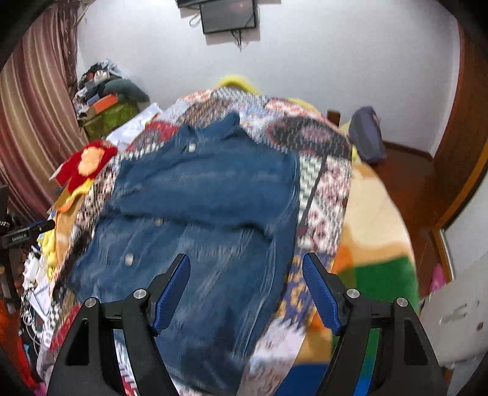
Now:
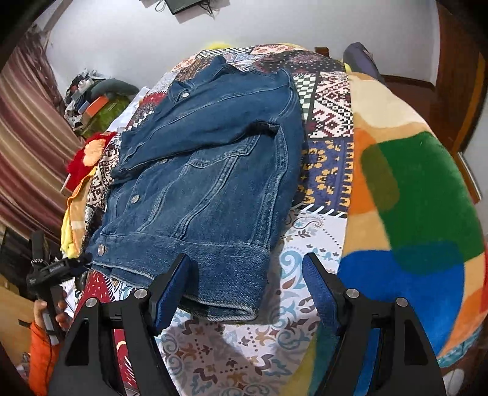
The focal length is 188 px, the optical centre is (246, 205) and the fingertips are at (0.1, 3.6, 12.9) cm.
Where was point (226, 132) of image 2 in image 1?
[223, 218]
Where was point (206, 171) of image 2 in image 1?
[200, 264]
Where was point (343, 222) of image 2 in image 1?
[300, 340]
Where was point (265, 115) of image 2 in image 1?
[263, 215]
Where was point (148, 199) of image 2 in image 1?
[143, 271]
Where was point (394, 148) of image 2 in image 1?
[368, 274]
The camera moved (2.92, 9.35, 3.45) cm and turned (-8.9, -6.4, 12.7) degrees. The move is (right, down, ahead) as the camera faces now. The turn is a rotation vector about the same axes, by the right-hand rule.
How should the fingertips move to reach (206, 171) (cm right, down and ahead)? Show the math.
In image 1: (200, 264)
Lens distortion: too large to triangulate
Estimated depth: about 22.7 cm
Right of the camera = (x - centre x) * depth / focal length = (206 - 246) * 22.7 / 188 = -4.8 cm
Down from the camera = (y - centre y) * depth / focal length = (171 - 205) * 22.7 / 188 = -4.1 cm
Offset = (right, down, depth) - fingertips = (-4.8, -4.1, 22.7) - (0.1, 3.6, 12.9) = (-4.9, -7.7, 9.8) cm
Between the fingers? no
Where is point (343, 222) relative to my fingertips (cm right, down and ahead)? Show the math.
In image 1: (300, 340)
Lens distortion: too large to triangulate
Estimated depth: about 15.1 cm
Right of the camera: about 8.6 cm
Down from the camera: about 1.5 cm
Offset = (right, down, depth) - fingertips = (8.6, 1.5, 15.1) - (0.1, 3.6, 12.9) = (8.5, -2.1, 2.2) cm
Between the fingers? no
